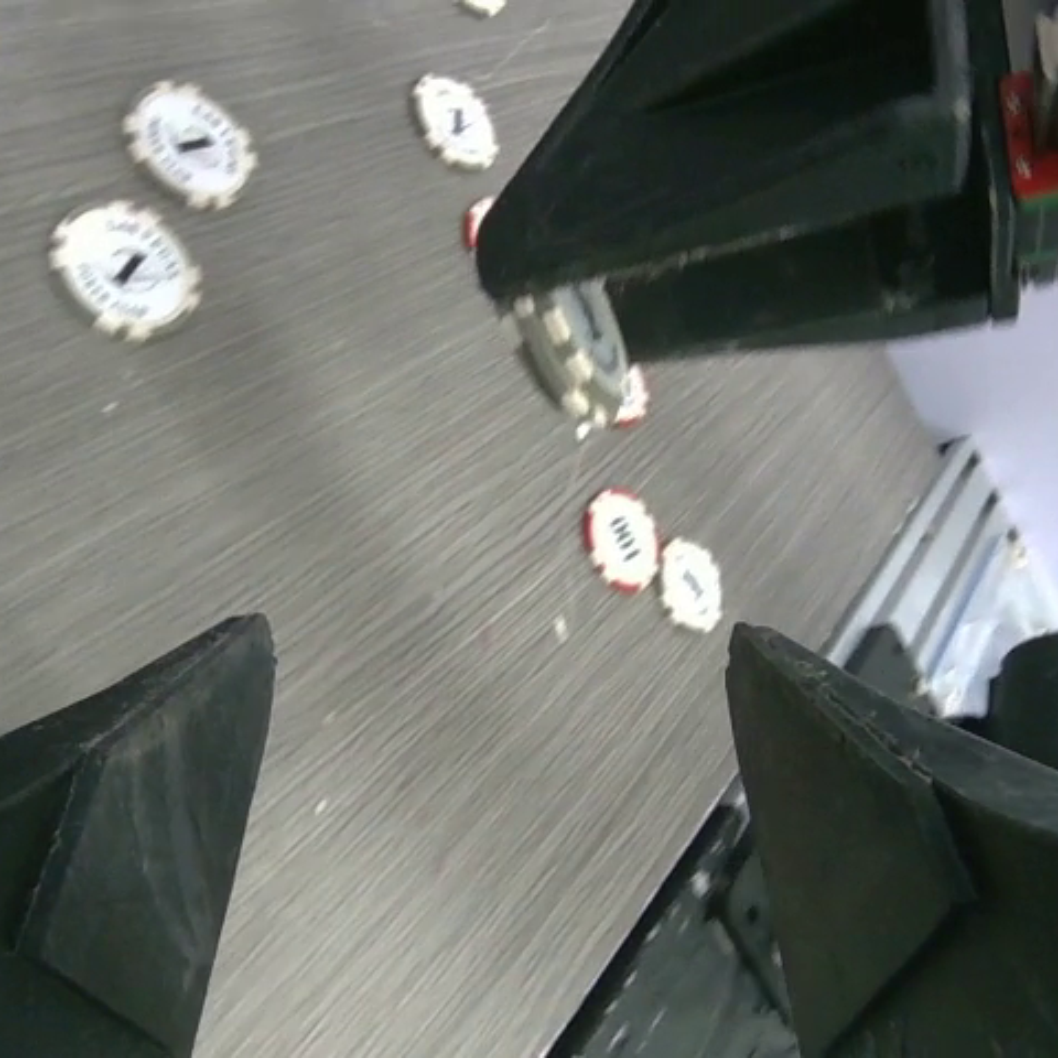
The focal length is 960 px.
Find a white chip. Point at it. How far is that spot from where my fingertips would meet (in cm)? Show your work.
Where the fingertips would meet: pixel (492, 649), depth ≈ 14.9 cm
White chip: pixel (620, 527), depth ≈ 36.8 cm
Forward = object depth - fingertip depth = 36.8 - 14.9 = 21.9 cm
Right of the fingertips ≈ 4.4 cm
Down from the fingertips ≈ -2.0 cm
Total distance = √(forward² + right² + down²) = √(21.9² + 4.4² + (-2.0)²) = 22.4 cm
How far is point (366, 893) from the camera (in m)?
0.262
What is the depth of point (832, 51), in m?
0.137
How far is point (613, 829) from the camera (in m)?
0.330
